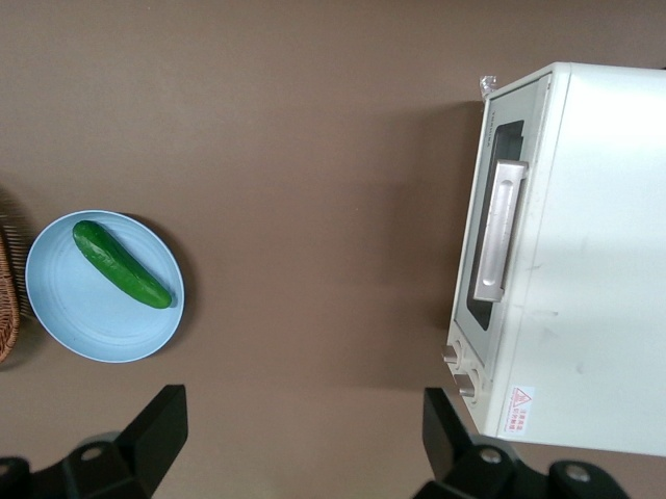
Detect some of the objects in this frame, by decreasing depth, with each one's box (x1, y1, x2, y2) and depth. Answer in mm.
1. light blue plate: [26, 210, 184, 363]; 589 mm
2. brown wicker basket: [0, 237, 20, 363]; 565 mm
3. green cucumber: [73, 220, 172, 309]; 534 mm
4. white toaster oven: [443, 63, 666, 455]; 374 mm

